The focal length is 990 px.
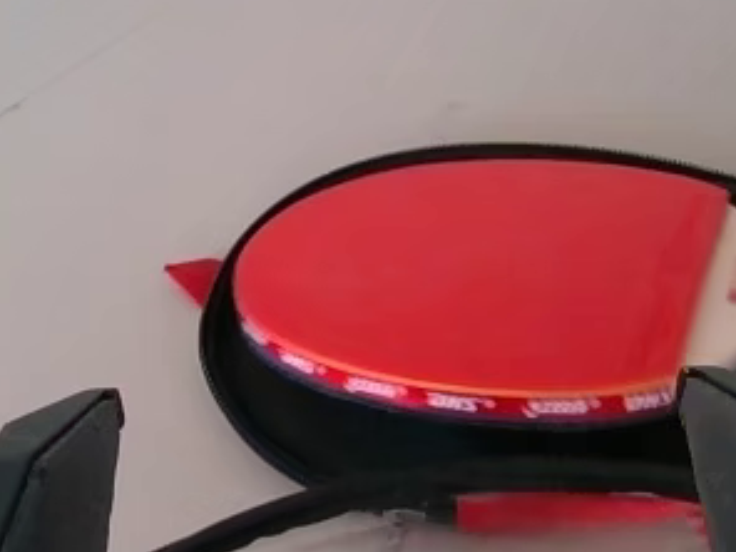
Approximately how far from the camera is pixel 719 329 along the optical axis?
28.2 centimetres

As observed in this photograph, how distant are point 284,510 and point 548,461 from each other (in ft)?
0.241

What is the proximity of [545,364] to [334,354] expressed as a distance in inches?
2.38

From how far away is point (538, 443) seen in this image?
0.277 metres

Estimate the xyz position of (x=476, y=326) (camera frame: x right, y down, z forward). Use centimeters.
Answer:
(3.1, 1.6, 29.0)

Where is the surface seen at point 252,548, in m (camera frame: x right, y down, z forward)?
(-0.032, 0.076, 0.265)

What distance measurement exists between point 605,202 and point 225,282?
13.3cm

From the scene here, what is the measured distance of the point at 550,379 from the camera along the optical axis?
269 millimetres

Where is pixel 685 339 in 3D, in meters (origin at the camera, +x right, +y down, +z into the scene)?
(0.089, 0.018, 0.278)

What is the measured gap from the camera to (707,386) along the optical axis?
0.117 meters

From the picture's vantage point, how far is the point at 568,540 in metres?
0.257

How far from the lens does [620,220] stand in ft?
1.080

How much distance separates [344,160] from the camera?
1.377 feet

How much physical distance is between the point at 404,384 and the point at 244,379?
63mm

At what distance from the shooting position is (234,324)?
1.087 ft

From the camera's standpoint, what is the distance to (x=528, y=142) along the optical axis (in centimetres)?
41.6
